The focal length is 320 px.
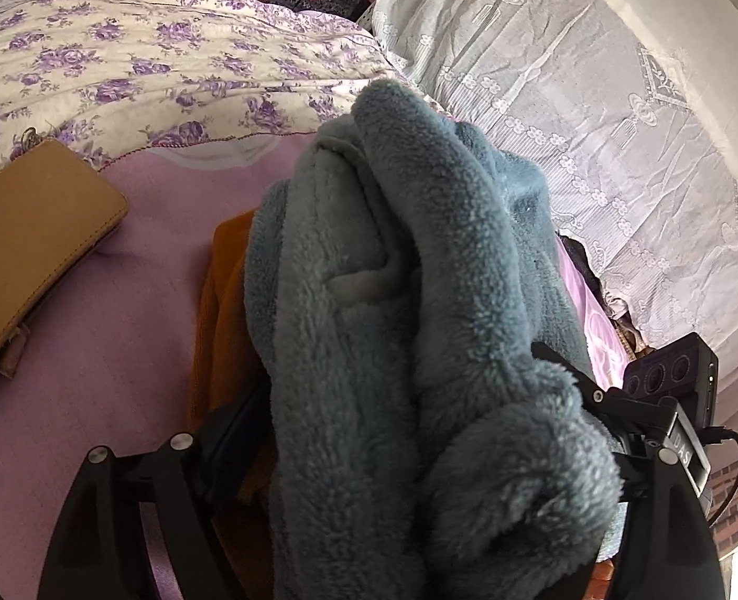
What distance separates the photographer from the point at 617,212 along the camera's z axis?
2.057ft

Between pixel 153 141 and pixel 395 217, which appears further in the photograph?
pixel 153 141

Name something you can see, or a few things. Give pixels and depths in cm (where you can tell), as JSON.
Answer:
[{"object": "folded blue fleece garment", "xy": [384, 317], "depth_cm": 7.0}, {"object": "purple-flowered quilt", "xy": [147, 66]}, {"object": "orange garment", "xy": [220, 317]}, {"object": "purple bedsheet", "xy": [121, 343], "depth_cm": 9.2}, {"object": "flat brown case", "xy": [22, 233]}]

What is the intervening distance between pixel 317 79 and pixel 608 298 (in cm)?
87.6

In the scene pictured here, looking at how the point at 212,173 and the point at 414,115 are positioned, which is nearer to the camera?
the point at 414,115

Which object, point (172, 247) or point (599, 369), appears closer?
point (172, 247)

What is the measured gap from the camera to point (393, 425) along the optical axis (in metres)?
0.062

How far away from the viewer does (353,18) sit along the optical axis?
77.3cm

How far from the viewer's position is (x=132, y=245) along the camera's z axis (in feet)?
0.372

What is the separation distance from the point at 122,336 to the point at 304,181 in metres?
0.088

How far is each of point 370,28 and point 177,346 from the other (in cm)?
99.4

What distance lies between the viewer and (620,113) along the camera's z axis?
50.4 cm

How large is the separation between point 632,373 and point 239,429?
265mm

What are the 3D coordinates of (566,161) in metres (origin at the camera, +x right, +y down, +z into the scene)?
(0.489, -0.343, 0.638)

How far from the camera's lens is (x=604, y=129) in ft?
1.798

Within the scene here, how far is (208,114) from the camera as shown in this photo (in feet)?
0.620

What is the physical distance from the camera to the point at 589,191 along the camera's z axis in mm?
644

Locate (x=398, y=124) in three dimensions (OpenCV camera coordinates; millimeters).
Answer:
(7, -43, 71)
